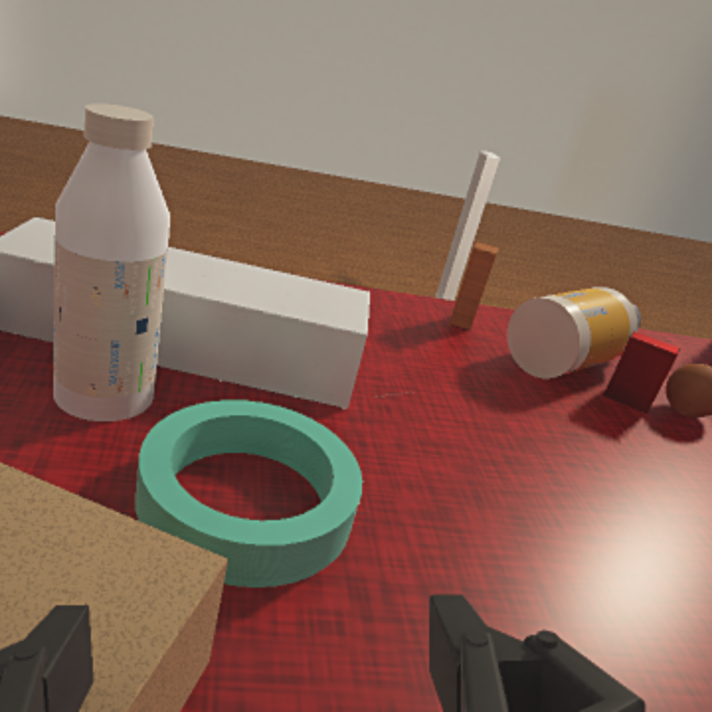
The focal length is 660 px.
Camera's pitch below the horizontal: 27°
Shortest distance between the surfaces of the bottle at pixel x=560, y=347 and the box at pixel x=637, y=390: 0.4in
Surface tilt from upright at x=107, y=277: 0°
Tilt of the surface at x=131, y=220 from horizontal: 66°
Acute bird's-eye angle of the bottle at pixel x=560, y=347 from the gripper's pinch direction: 35°
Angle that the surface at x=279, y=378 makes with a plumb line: 0°
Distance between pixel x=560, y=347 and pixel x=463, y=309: 3.7in
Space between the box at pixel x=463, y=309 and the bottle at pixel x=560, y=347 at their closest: 1.4in
